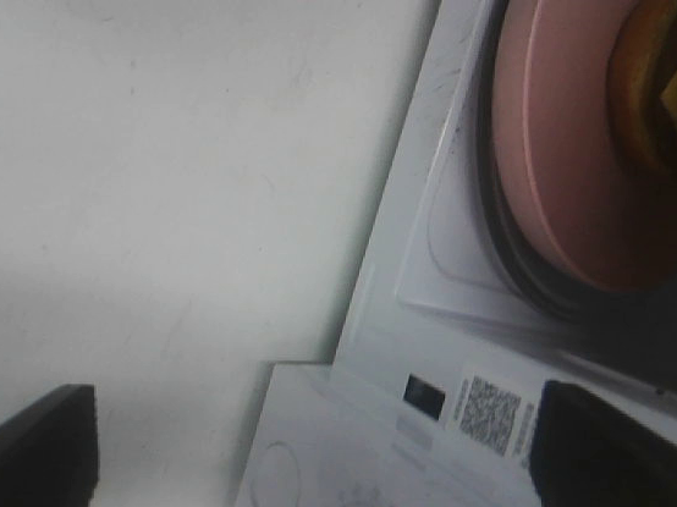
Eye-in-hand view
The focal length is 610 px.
- If the burger were slid straight up to the top edge of the photo, would it still be in the left half?
= no
- Turn the image a quarter turn counterclockwise. Which of the burger or the round button at pixel x=276, y=479 would then be further left?
= the burger
- In a photo editor, should I drag the burger right or left to bring it horizontally closer to the round button at pixel x=276, y=479?
= left
- Suppose the wrist-camera picture is spun 180 degrees. Of the burger or the round button at pixel x=276, y=479, which ends up closer to the image's bottom?
= the burger
